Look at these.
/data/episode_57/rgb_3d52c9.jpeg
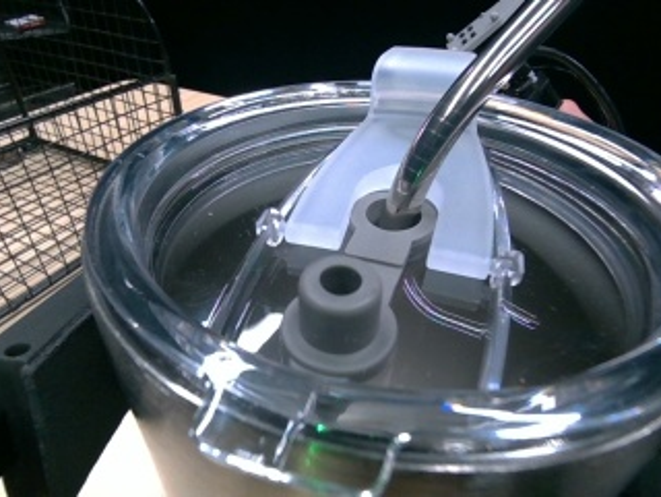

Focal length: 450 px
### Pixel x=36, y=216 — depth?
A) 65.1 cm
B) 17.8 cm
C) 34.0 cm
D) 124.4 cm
C)

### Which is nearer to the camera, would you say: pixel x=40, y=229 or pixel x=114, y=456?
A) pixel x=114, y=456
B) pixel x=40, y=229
A)

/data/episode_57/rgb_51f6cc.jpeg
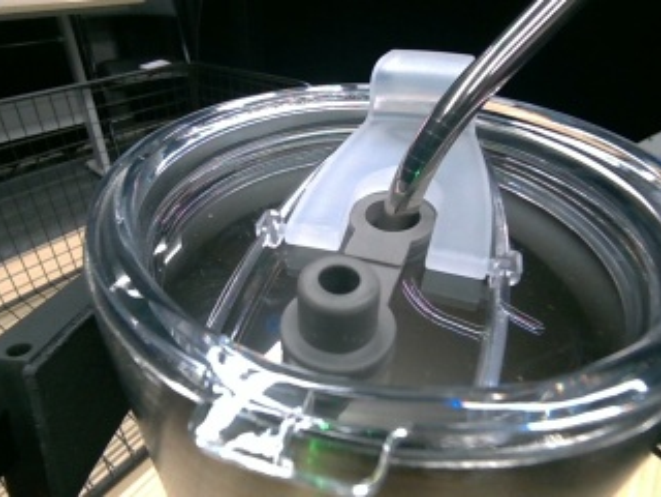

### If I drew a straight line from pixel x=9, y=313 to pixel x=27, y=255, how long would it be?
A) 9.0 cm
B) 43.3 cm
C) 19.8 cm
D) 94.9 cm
A)

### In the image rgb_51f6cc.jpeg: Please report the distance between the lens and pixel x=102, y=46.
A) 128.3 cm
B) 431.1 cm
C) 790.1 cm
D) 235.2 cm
D)

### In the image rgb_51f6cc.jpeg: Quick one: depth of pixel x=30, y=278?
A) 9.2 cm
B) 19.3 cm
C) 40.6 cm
C)

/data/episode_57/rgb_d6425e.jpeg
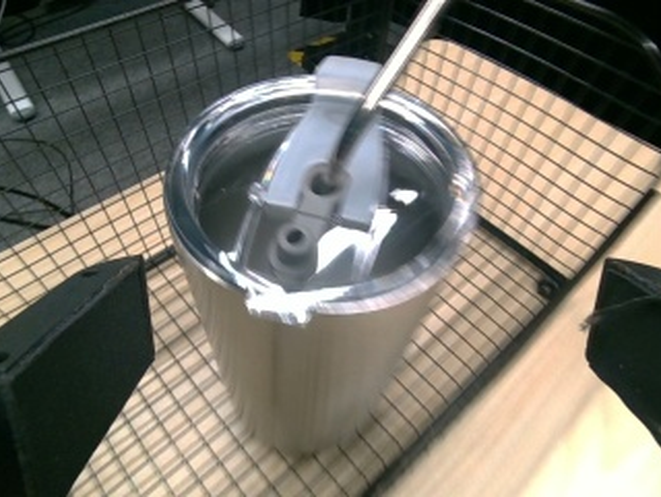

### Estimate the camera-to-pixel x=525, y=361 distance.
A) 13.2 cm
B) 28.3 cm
B)

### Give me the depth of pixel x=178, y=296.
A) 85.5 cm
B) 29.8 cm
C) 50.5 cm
B)

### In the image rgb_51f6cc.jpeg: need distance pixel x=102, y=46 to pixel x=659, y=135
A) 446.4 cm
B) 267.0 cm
B)

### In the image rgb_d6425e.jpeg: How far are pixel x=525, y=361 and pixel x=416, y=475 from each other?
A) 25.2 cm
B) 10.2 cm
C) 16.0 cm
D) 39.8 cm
B)

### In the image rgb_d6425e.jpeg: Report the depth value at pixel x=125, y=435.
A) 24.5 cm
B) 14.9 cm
A)

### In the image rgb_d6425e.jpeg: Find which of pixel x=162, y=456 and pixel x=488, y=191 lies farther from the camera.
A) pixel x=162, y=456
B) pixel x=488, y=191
B)

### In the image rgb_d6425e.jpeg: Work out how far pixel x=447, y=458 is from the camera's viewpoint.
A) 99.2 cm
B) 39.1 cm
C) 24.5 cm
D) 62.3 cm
C)

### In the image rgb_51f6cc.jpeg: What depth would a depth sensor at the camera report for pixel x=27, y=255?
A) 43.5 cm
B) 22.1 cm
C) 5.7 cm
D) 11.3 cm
A)

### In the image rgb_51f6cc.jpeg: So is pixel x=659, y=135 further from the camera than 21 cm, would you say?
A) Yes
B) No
A)

